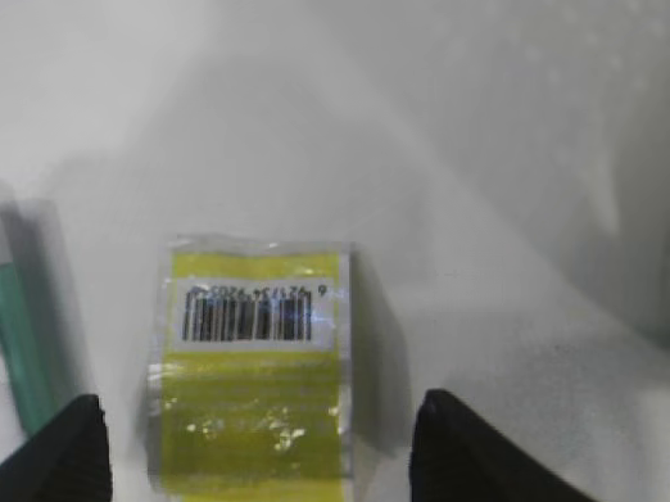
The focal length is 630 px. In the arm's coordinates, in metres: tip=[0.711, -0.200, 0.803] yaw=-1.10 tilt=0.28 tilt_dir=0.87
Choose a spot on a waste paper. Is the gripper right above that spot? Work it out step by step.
Waste paper: at (254, 432)
Where the gripper would land: (255, 411)
Error right in the picture: about 0.000 m
Error up in the picture: about -0.002 m
Picture right, in the arm's axes = (cos(yaw), sin(yaw)) = (cos(-1.10), sin(-1.10)) = (0.454, -0.891)
Picture up, in the arm's axes = (-sin(yaw), cos(yaw)) = (0.891, 0.454)
Move = error right * picture right + error up * picture up = 0.000 * (0.454, -0.891) + (-0.002) * (0.891, 0.454) = (-0.002, -0.001) m
Target = tip + move = (0.711, -0.200) + (-0.002, -0.001) = (0.709, -0.201) m
Distance to move = sqrt((-0.002)^2 + (-0.001)^2) = 0.002 m
Lined up (within 0.02 m)? 0.002 < 0.02, so yes
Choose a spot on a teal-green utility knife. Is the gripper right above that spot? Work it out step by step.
Teal-green utility knife: at (1, 367)
Where the gripper would land: (255, 411)
Error right in the picture: about -0.048 m
Error up in the picture: about 0.009 m
Picture right, in the arm's axes = (cos(yaw), sin(yaw)) = (cos(-1.10), sin(-1.10)) = (0.454, -0.891)
Picture up, in the arm's axes = (-sin(yaw), cos(yaw)) = (0.891, 0.454)
Move = error right * picture right + error up * picture up = -0.048 * (0.454, -0.891) + 0.009 * (0.891, 0.454) = (-0.014, 0.047) m
Target = tip + move = (0.711, -0.200) + (-0.014, 0.047) = (0.697, -0.153) m
Distance to move = sqrt((-0.014)^2 + 0.047^2) = 0.049 m
Lined up (within 0.02 m)? 0.049 >= 0.02, so no
